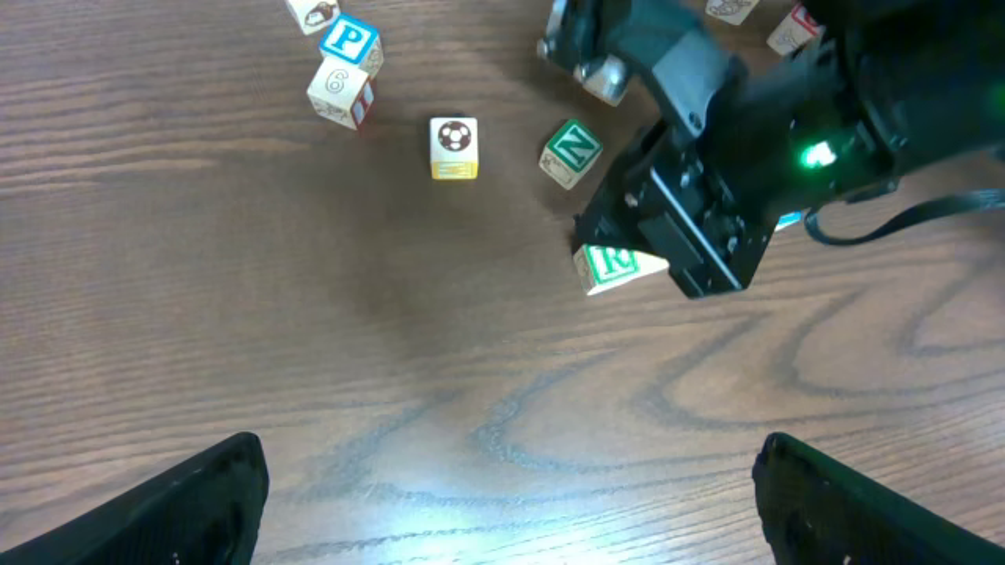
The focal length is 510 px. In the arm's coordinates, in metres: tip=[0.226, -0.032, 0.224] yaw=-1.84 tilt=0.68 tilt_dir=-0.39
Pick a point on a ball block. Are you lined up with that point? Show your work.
Ball block: at (339, 91)
Spot straight below the gripper: (466, 417)
Gap right in the picture ≈ -0.087 m
Gap up in the picture ≈ 0.201 m
Picture right, in the arm's axes = (cos(yaw), sin(yaw)) = (cos(-1.84), sin(-1.84)) = (-0.266, -0.964)
Picture up, in the arm's axes = (-sin(yaw), cos(yaw)) = (0.964, -0.266)
Move = gap right * picture right + gap up * picture up = -0.087 * (-0.266, -0.964) + 0.201 * (0.964, -0.266) = (0.217, 0.030) m
Goal = tip + move = (0.226, -0.032) + (0.217, 0.030) = (0.443, -0.002) m
Length of the move = sqrt(0.217^2 + 0.030^2) = 0.219 m
Lined up (within 0.02 m)? 0.219 >= 0.02, so no
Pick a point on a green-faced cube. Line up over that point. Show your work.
Green-faced cube: at (608, 267)
Spot straight below the gripper: (466, 417)
Gap right in the picture ≈ 0.085 m
Gap up in the picture ≈ 0.092 m
Picture right, in the arm's axes = (cos(yaw), sin(yaw)) = (cos(-1.84), sin(-1.84)) = (-0.266, -0.964)
Picture up, in the arm's axes = (-sin(yaw), cos(yaw)) = (0.964, -0.266)
Move = gap right * picture right + gap up * picture up = 0.085 * (-0.266, -0.964) + 0.092 * (0.964, -0.266) = (0.066, -0.106) m
Goal = tip + move = (0.226, -0.032) + (0.066, -0.106) = (0.292, -0.138) m
Length of the move = sqrt(0.066^2 + (-0.106)^2) = 0.125 m
Lined up before the move (within 0.02 m)? 0.125 >= 0.02, so no
